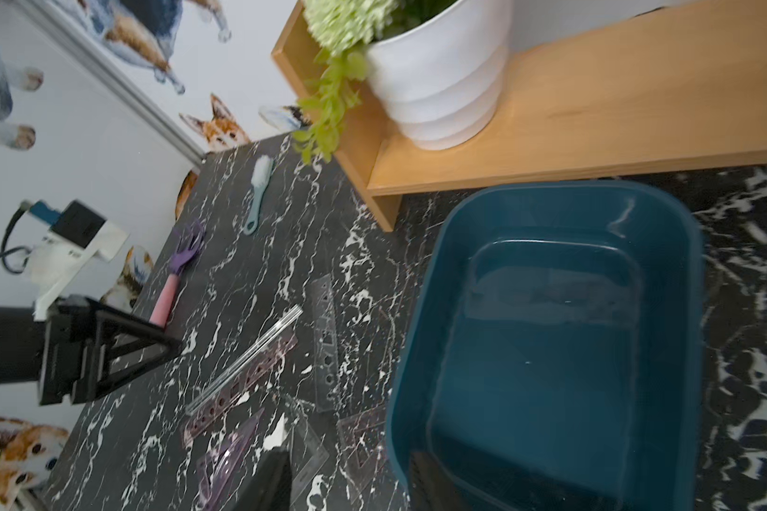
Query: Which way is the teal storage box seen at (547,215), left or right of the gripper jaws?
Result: The answer is right.
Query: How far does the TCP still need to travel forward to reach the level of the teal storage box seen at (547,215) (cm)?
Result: About 21 cm, forward only.
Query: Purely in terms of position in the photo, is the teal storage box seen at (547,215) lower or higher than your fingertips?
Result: The teal storage box seen at (547,215) is higher in the photo.
